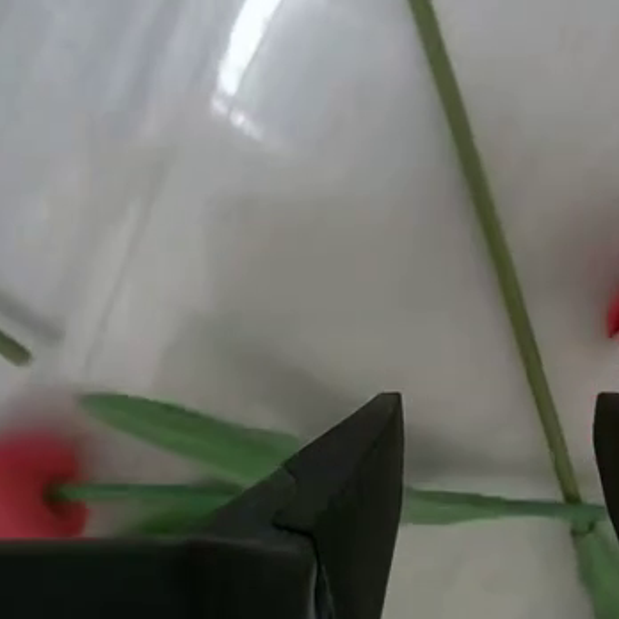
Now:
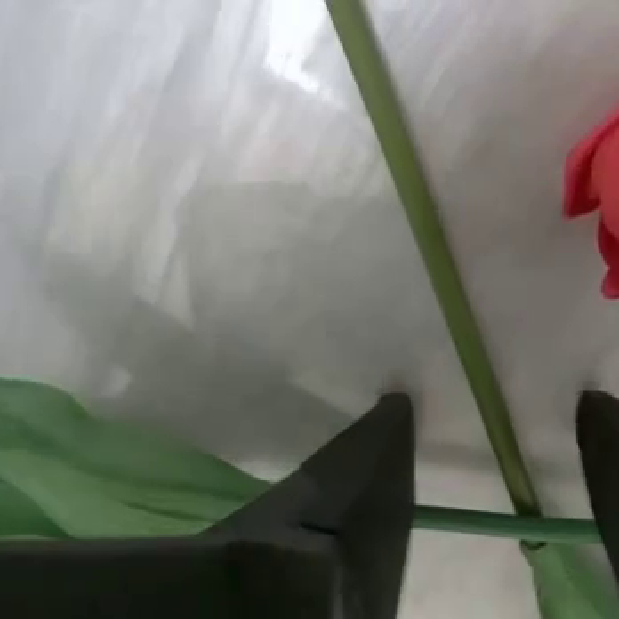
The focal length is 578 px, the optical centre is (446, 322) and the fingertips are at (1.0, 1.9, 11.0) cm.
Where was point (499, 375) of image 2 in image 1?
[555, 412]
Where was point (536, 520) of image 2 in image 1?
[580, 506]
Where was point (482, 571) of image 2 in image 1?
[538, 548]
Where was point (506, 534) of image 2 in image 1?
[559, 519]
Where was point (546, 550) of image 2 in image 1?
[593, 533]
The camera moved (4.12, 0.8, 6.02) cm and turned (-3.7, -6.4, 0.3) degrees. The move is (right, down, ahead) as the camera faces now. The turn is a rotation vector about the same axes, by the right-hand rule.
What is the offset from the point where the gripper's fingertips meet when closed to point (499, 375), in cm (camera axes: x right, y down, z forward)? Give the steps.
In image 1: (555, 412)
Lens distortion: small
Without the rotation = (555, 412) rotated by (3.7, 6.4, -0.3) degrees = (623, 375)
Shift in x = 623 - 499 = 124 px
Pixels from centre = 623 - 446 = 177 px
Depth = (focal length * move right - pixels from centre * move ahead) / shift = (578 * 4.12 - 177 * 6.02) / 124 = (2381.36 - 1065.54) / 124 = 1315.82 / 124 = 10.6 cm
Right of the camera = (x - centre x) * depth / focal length = (499 - 446) * 10.6 / 578 = 1.0 cm
Down from the camera = (y - centre y) * depth / focal length = (375 - 322) * 10.6 / 578 = 1.0 cm
Offset = (right, down, depth) - fingertips = (1.0, 1.0, 10.6) - (1.0, 1.9, 11.0) = (0.0, -0.9, -0.4) cm
Would the fingertips close on that exact spot? yes
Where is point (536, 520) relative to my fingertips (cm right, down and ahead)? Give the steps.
In image 1: (580, 506)
Lens distortion: small
Without the rotation = (580, 506) rotated by (3.7, 6.4, -0.3) degrees = (648, 470)
Shift in x = 648 - 536 = 112 px
Pixels from centre = 648 - 446 = 202 px
Depth = (focal length * move right - pixels from centre * move ahead) / shift = (578 * 4.12 - 202 * 6.02) / 112 = (2381.36 - 1216.04) / 112 = 1165.32 / 112 = 10.4 cm
Right of the camera = (x - centre x) * depth / focal length = (536 - 446) * 10.4 / 578 = 1.6 cm
Down from the camera = (y - centre y) * depth / focal length = (520 - 322) * 10.4 / 578 = 3.6 cm
Offset = (right, down, depth) - fingertips = (1.6, 3.6, 10.4) - (1.0, 1.9, 11.0) = (0.6, 1.7, -0.6) cm
Would the fingertips close on that exact spot? maybe
